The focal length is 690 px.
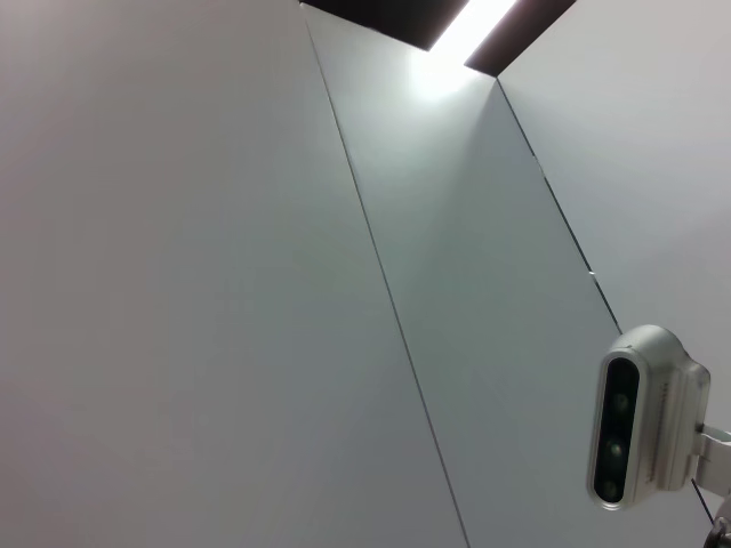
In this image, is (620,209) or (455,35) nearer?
(620,209)

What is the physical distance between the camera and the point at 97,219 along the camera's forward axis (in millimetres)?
587

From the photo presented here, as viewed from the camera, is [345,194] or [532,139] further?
[532,139]

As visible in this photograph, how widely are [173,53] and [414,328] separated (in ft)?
1.304

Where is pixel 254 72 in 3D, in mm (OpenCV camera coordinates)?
(-123, -243, 828)

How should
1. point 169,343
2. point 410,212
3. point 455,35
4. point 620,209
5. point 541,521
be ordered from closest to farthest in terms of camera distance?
1. point 169,343
2. point 541,521
3. point 410,212
4. point 620,209
5. point 455,35

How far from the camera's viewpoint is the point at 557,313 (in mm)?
906

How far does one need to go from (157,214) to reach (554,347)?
1.639 feet

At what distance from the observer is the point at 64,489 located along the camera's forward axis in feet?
1.498

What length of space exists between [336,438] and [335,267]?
0.191 metres

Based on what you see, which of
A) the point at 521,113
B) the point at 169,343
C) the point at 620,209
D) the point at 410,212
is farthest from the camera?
the point at 521,113

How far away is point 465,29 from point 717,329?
2.152m

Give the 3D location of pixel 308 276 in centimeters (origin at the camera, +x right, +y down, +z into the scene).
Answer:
(-4.8, 0.0, 68.3)

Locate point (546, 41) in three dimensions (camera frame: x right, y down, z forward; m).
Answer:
(0.323, -0.404, 1.201)

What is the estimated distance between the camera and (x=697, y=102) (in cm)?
94.9

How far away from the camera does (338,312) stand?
679mm

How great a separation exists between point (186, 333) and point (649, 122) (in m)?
0.757

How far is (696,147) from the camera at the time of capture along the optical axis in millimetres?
942

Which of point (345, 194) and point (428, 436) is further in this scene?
point (345, 194)

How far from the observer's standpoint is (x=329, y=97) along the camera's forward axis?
2.921 ft

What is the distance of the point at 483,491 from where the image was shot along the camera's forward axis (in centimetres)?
65.1

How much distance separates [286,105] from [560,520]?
54.2cm

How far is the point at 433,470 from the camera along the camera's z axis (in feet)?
2.069
